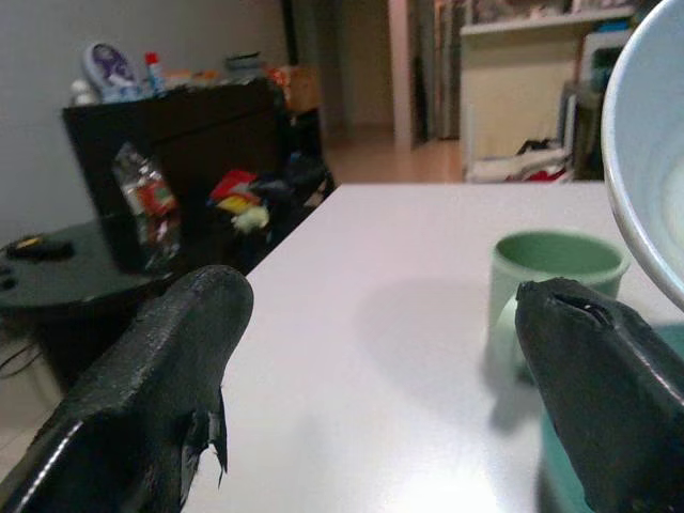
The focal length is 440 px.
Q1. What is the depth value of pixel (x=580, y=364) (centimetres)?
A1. around 7.5 cm

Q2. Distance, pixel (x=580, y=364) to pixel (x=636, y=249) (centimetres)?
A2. around 9.7 cm

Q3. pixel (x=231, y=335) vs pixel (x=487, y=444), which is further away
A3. pixel (x=487, y=444)

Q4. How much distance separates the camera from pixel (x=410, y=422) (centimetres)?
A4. around 27.8 cm

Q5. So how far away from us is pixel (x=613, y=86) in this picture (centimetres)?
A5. around 17.0 cm

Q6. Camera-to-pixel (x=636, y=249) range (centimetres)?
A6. around 14.9 cm

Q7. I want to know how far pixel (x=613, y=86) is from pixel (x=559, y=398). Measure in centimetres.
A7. around 14.3 cm

